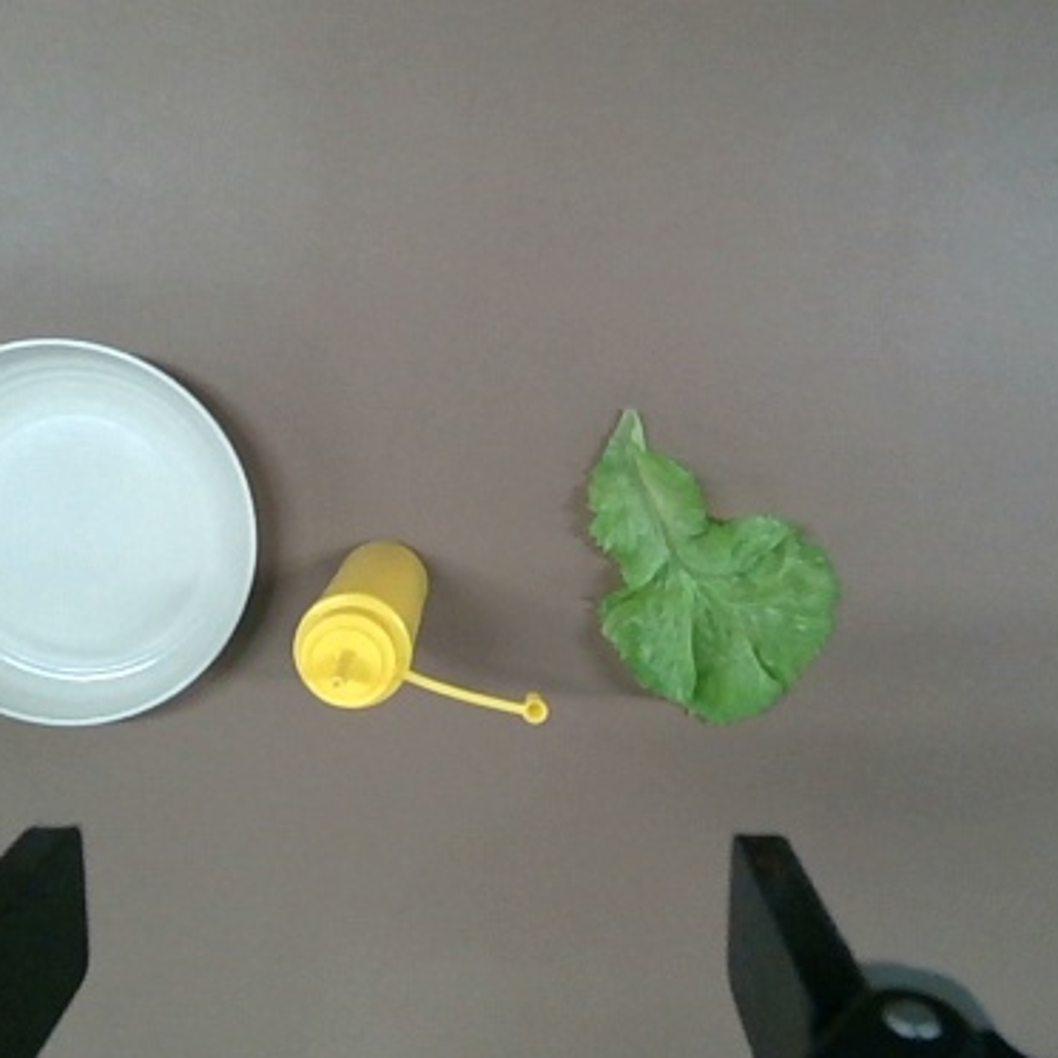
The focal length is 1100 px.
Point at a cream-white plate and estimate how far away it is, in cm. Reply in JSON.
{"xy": [58, 499], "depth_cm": 57.4}
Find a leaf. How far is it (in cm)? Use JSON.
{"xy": [720, 612], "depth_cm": 56.8}
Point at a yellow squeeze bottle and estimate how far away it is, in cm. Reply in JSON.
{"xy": [354, 641], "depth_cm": 43.0}
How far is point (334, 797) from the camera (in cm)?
59.9
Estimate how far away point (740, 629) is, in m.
0.57
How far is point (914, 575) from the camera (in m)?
0.59
